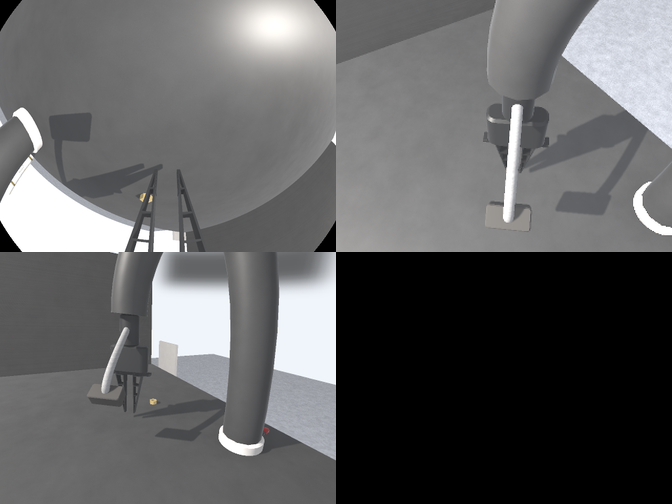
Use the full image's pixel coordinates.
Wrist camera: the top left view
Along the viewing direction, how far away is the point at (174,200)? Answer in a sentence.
I'd estimate 20.0 cm.
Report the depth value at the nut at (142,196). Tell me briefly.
About 17.9 cm from the camera.
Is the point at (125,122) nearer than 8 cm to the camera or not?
Nope.
